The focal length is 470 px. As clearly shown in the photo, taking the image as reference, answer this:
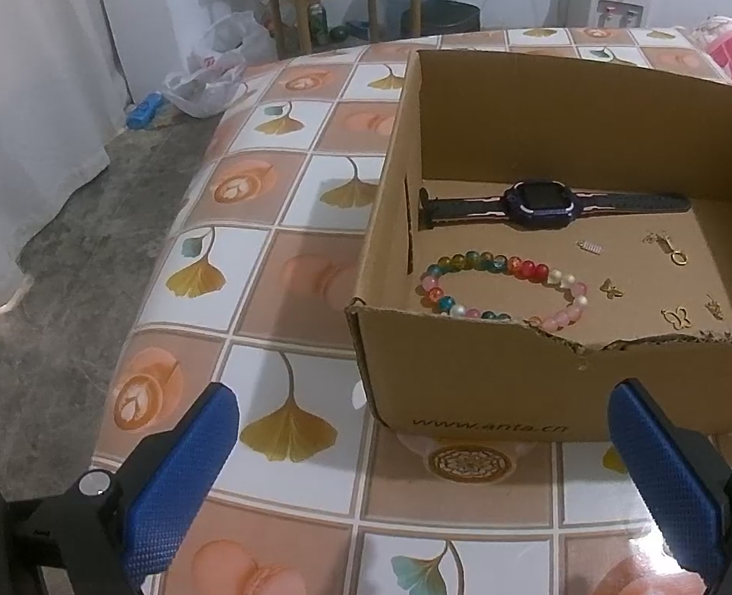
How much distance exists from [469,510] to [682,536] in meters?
0.160

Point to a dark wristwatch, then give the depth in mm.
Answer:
(539, 205), 309 mm

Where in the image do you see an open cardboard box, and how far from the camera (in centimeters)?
(573, 383), 16.5 centimeters

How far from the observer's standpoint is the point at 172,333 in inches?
11.54

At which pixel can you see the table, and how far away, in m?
(460, 543), 0.200 m

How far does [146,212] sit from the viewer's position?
3.702 ft

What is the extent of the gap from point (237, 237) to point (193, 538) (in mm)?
217

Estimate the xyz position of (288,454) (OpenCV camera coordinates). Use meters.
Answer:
(-0.043, 0.084, 0.239)

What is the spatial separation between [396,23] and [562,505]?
173.7cm

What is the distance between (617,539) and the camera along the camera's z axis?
185mm

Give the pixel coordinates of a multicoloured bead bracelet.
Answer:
(497, 288)

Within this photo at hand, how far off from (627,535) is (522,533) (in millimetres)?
55

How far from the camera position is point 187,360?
280 mm

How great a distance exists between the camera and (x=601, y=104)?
0.917 ft

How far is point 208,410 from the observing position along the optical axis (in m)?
0.102

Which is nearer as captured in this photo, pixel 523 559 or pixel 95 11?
pixel 523 559

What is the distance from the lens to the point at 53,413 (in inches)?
31.10

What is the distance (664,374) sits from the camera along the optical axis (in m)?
0.151

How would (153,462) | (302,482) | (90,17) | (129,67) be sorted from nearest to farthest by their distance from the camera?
(153,462) < (302,482) < (90,17) < (129,67)

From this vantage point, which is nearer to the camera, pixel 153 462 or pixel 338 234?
pixel 153 462

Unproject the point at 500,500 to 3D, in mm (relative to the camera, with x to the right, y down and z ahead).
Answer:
(64, 103, 210)
